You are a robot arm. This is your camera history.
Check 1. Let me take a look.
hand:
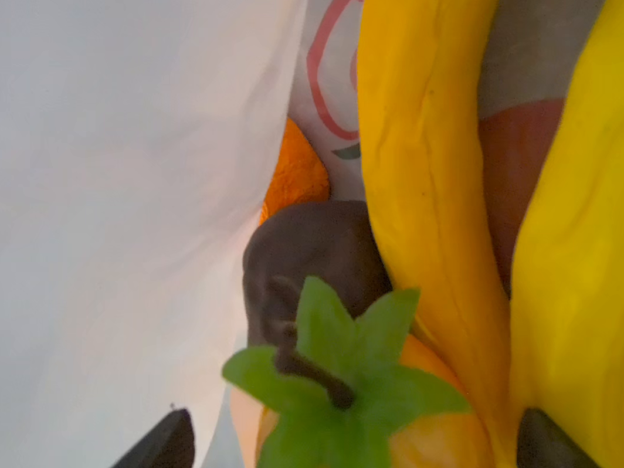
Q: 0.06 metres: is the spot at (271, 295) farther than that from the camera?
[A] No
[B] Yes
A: [B]
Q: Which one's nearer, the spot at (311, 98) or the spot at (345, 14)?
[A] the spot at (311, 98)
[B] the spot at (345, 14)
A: [B]
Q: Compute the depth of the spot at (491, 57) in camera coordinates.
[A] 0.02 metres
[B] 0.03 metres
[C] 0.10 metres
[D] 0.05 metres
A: [C]
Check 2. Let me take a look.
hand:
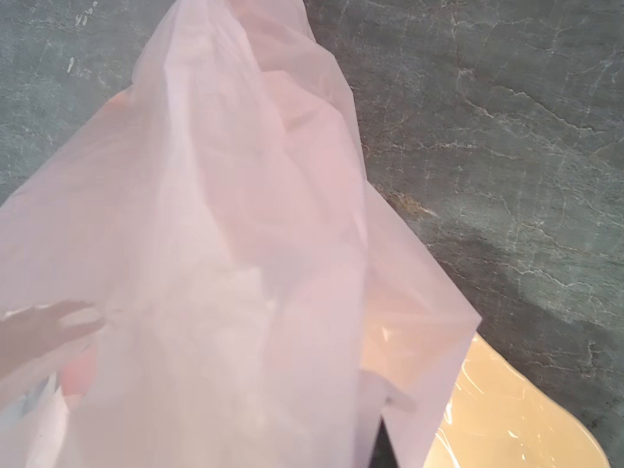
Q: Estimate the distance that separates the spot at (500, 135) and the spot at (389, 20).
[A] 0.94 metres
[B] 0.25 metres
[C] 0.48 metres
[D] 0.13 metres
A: [D]
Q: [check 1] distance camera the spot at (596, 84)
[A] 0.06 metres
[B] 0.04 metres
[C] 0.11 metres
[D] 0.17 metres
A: [A]
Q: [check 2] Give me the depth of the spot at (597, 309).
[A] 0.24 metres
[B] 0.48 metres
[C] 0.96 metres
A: [A]
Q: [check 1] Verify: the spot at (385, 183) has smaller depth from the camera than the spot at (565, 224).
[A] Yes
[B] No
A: [B]
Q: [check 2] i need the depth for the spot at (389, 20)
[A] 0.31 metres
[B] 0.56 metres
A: [A]
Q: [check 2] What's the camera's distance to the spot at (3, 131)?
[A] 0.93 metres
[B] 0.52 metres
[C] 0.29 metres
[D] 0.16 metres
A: [B]
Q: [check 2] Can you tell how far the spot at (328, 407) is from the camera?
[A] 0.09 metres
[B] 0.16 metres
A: [A]
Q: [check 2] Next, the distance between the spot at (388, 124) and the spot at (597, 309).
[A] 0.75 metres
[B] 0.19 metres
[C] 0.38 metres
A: [B]
